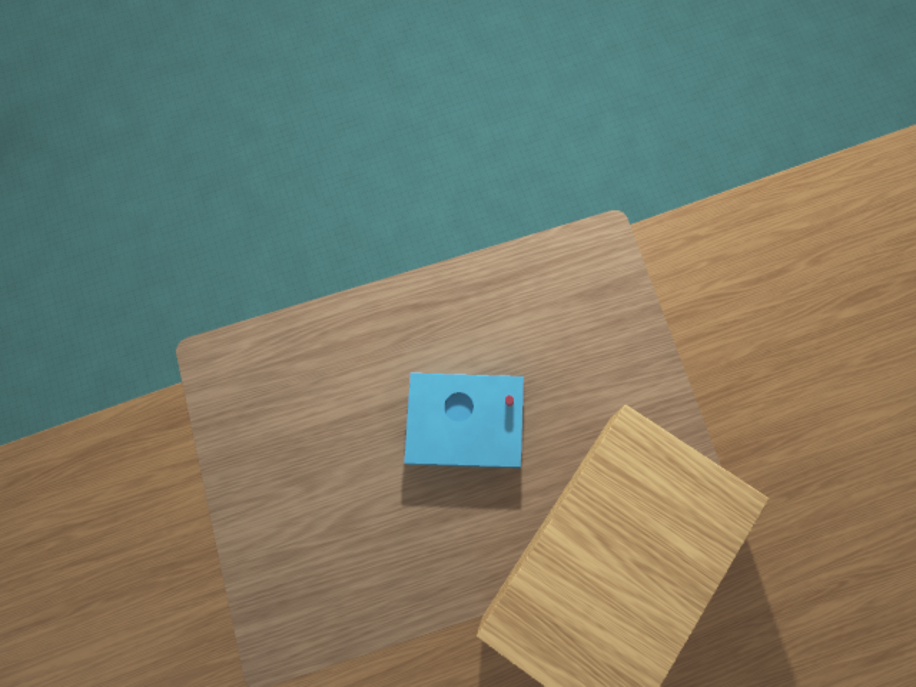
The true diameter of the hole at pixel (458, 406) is 1.3 inches.
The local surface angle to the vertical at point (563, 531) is 90°.
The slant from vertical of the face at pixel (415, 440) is 90°.
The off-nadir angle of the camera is 14°.
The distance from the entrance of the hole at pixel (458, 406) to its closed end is 0.4 inches.
